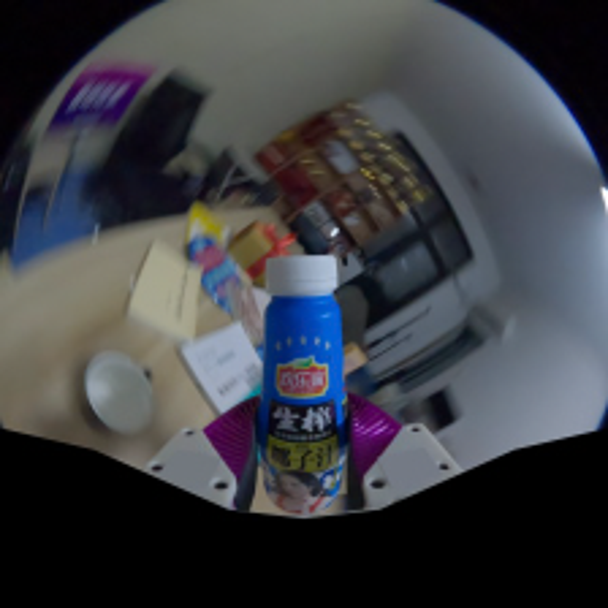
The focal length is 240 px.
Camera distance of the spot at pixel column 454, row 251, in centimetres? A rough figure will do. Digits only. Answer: 317
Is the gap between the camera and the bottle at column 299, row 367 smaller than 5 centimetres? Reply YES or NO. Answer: NO
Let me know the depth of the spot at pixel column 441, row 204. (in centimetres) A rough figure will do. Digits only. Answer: 293
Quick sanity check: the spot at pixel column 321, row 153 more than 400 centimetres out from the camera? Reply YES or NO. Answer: NO
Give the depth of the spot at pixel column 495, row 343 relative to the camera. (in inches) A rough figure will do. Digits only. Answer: 98
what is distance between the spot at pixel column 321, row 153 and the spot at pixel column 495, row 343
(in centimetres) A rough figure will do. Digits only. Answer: 357
